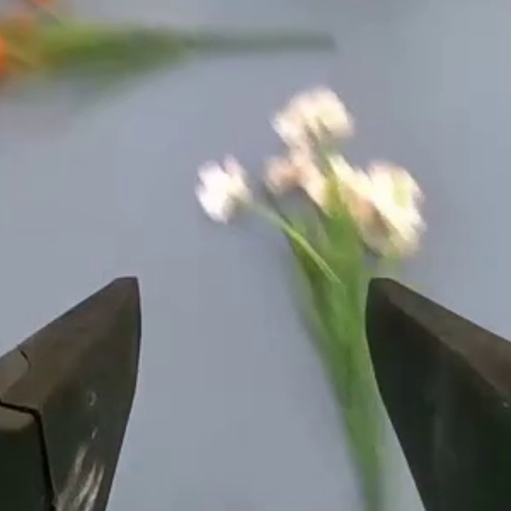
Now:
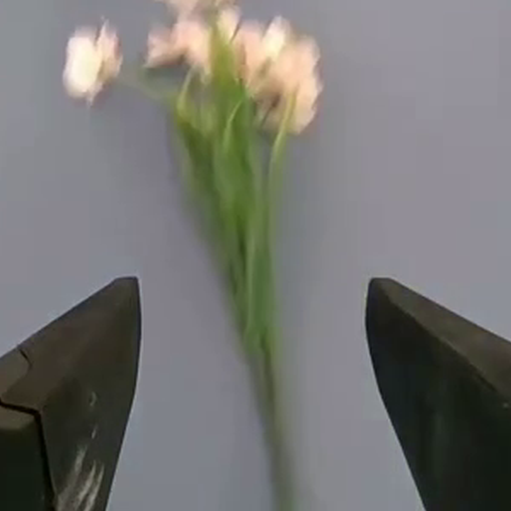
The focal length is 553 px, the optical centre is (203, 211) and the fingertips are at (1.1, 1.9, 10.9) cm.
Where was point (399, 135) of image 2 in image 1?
[496, 261]
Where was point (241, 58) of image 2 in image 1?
[352, 201]
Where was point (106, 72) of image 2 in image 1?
[233, 200]
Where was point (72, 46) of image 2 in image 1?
[202, 178]
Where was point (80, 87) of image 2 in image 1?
[212, 213]
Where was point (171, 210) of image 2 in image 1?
[289, 326]
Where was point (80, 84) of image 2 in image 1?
[211, 210]
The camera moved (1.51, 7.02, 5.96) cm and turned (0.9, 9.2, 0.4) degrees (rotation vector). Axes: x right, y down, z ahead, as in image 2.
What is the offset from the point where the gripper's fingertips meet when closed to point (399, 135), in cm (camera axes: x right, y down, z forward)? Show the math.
Same point in image 1: (496, 261)
Lens distortion: small
Corrected for the turn = (496, 261) rotated by (-0.9, -9.2, -0.4) degrees = (391, 265)
Shift in y = 265 - 135 = 130 px
Pixels from centre = 265 - 211 = 54 px
Depth = (focal length · move down - pixels from centre · move ahead) / shift = (553 · 7.02 - 54 · 5.96) / 130 = (3882.06 - 321.84) / 130 = 3560.22 / 130 = 27.4 cm
Right of the camera = (x - centre x) · depth / focal length = (399 - 203) · 27.4 / 553 = 9.7 cm
Down from the camera = (y - centre y) · depth / focal length = (135 - 211) · 27.4 / 553 = -3.8 cm
From the fingertips = (right, down, depth) - fingertips = (9.7, -3.8, 27.4) - (1.1, 1.9, 10.9) = (8.6, -5.7, 16.5) cm
Between the fingers? no
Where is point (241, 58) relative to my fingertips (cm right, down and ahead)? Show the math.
Same point in image 1: (352, 201)
Lens distortion: small
Corrected for the turn = (352, 201) rotated by (-0.9, -9.2, -0.4) degrees = (260, 209)
Shift in y = 209 - 58 = 151 px
Pixels from centre = 209 - 211 = -2 px
Depth = (focal length · move down - pixels from centre · move ahead) / shift = (553 · 7.02 - (-2) · 5.96) / 151 = (3882.06 - (-11.92)) / 151 = 3893.98 / 151 = 25.8 cm
Right of the camera = (x - centre x) · depth / focal length = (241 - 203) · 25.8 / 553 = 1.8 cm
Down from the camera = (y - centre y) · depth / focal length = (58 - 211) · 25.8 / 553 = -7.1 cm
From the fingertips = (right, down, depth) - fingertips = (1.8, -7.1, 25.8) - (1.1, 1.9, 10.9) = (0.7, -9.0, 14.9) cm
Between the fingers? no
